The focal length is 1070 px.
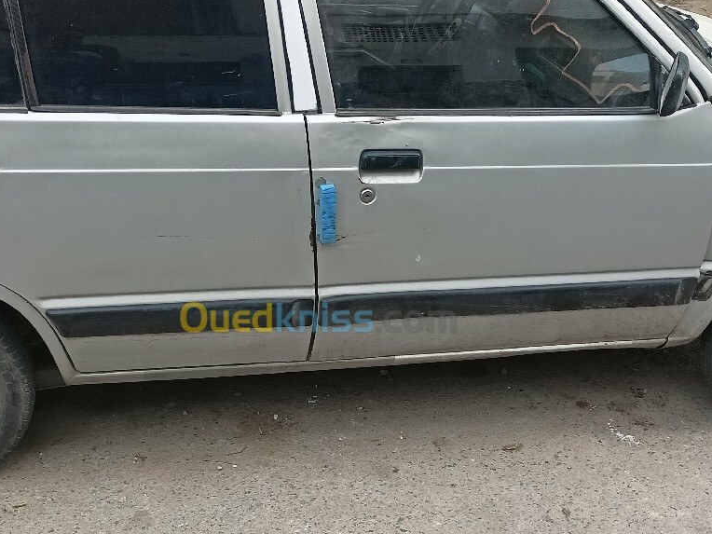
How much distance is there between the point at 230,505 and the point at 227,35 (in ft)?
4.51

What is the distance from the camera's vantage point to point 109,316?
3.04m

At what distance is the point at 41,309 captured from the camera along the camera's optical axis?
300 cm

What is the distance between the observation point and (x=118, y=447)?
11.3 ft

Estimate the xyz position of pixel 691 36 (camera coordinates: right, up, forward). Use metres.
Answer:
(1.01, 0.69, 3.30)

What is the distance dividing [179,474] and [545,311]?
1.26m

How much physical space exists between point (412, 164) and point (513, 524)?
43.8 inches

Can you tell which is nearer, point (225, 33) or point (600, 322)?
point (225, 33)

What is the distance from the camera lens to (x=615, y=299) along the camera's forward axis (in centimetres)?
338

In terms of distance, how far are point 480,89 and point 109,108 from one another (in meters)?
1.04

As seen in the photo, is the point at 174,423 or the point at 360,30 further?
the point at 174,423

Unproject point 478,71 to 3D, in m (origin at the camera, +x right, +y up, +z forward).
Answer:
(0.35, 0.55, 3.08)

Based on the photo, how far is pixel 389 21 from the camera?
3.06 m

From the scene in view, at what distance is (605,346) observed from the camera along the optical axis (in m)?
3.52

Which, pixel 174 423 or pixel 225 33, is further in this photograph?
pixel 174 423

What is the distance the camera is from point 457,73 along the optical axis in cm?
306

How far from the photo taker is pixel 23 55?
279cm

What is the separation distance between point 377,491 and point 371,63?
4.24 feet

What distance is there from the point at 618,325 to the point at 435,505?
838 mm

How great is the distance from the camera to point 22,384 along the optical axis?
3.09 m

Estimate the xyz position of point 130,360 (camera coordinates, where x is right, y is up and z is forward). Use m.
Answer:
(-0.67, -0.28, 3.14)
